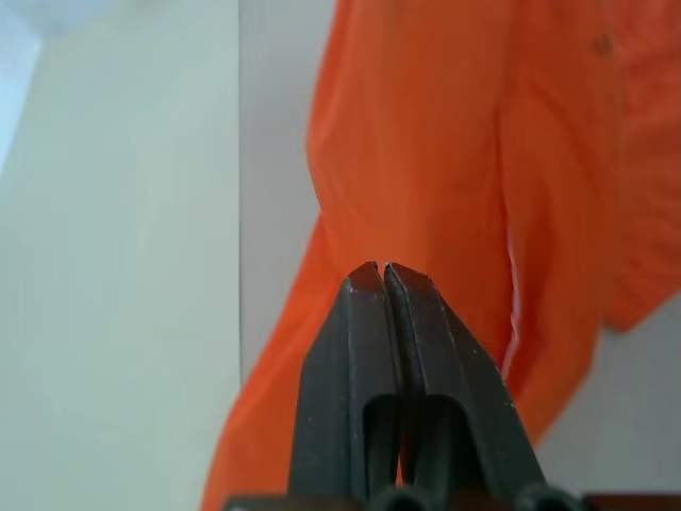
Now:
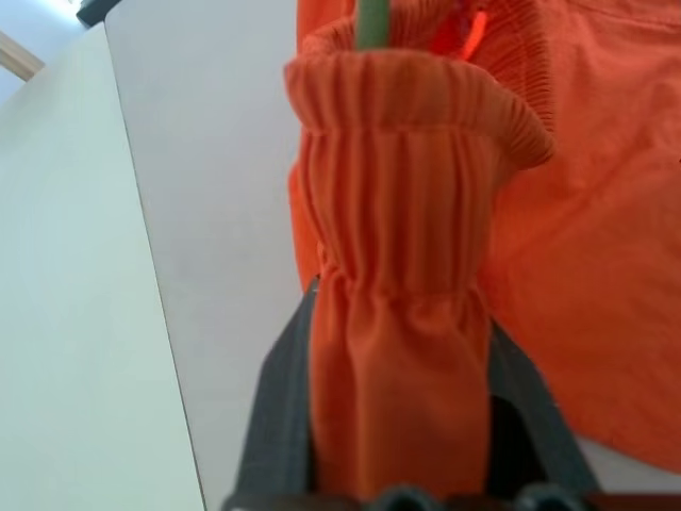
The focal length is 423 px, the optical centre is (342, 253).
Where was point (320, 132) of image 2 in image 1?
moved
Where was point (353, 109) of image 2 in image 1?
moved
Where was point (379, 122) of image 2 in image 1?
moved
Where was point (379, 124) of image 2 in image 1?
moved
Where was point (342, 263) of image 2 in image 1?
moved
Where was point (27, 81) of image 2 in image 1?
out of view
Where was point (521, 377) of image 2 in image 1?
on the gripper
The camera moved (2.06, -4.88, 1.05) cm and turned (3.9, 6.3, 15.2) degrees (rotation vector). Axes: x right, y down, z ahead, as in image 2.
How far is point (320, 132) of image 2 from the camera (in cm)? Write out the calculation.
In image 1: it moved, so can't triangulate
Estimated depth ≈ 6.6 cm
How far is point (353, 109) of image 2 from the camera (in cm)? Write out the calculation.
In image 1: it moved, so can't triangulate
Estimated depth ≈ 6.4 cm
